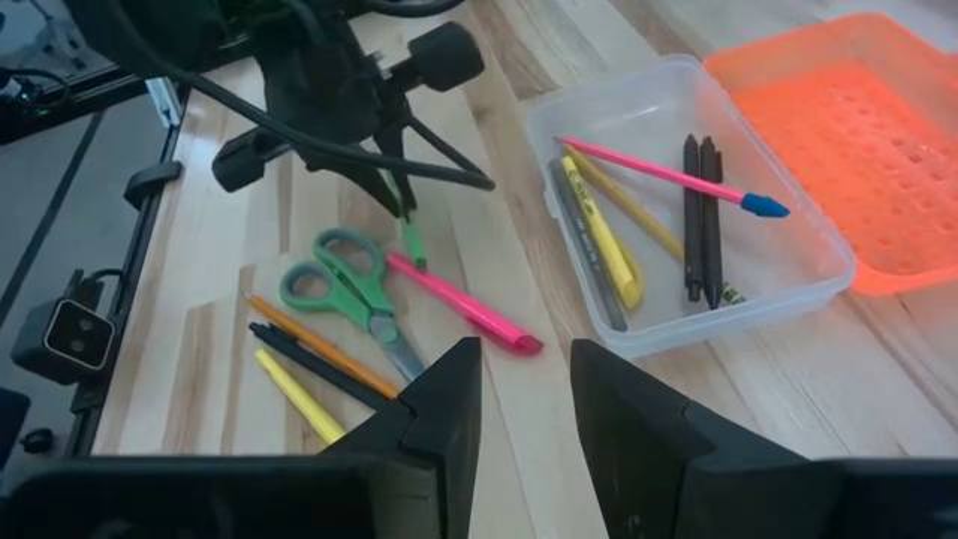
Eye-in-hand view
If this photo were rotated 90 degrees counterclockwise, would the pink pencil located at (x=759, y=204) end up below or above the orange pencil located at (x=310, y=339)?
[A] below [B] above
B
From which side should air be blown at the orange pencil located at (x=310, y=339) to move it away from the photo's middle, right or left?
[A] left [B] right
B
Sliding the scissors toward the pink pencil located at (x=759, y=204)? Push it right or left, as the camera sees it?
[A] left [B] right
B
